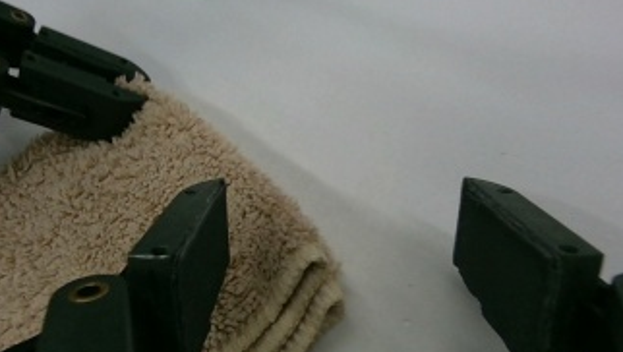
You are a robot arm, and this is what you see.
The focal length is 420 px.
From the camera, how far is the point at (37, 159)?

143 millimeters

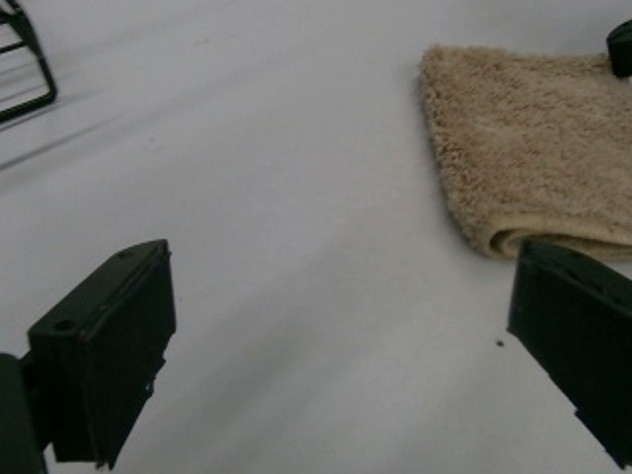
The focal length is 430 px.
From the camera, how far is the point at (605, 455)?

154 millimeters

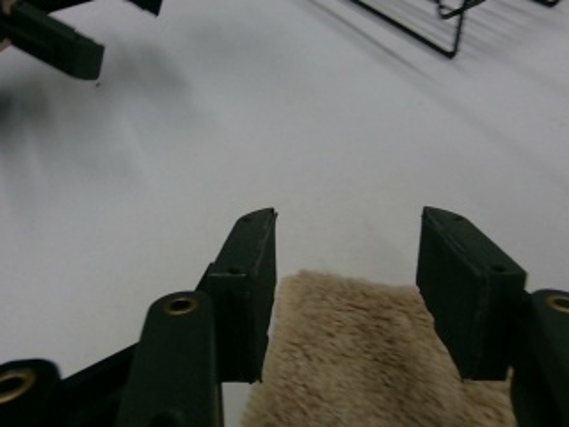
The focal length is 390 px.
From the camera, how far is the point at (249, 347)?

75 millimeters

